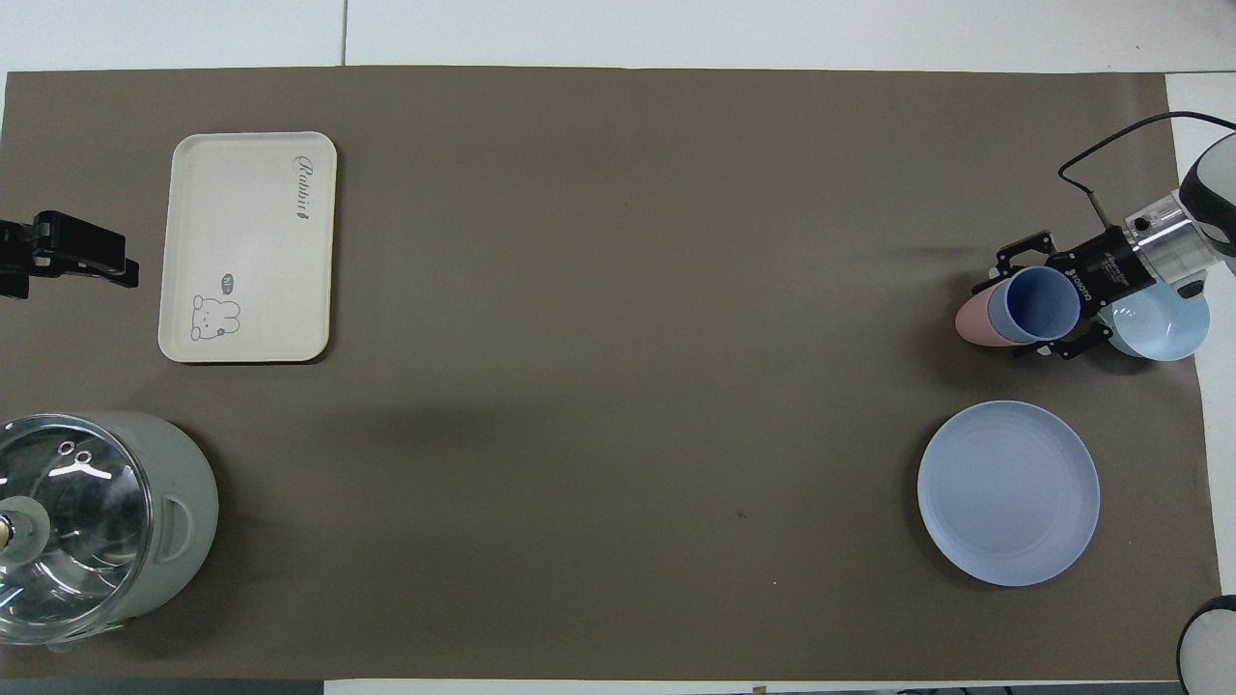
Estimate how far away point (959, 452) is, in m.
0.837
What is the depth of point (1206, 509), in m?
0.835
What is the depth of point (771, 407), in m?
0.848
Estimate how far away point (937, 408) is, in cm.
84.6
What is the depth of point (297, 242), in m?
0.872
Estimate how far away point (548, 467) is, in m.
0.842
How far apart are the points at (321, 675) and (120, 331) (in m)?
0.512
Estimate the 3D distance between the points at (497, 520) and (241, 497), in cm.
32.5
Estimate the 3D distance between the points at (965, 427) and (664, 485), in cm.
38.8
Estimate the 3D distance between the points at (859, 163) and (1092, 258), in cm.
29.3
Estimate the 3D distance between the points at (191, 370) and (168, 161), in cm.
28.4
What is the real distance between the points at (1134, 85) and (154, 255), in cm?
133.0
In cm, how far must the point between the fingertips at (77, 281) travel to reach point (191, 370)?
34.6
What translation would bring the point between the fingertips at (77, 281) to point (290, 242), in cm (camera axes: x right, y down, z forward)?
0.3, -8.5, 33.9
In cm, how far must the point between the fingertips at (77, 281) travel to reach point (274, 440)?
35.3
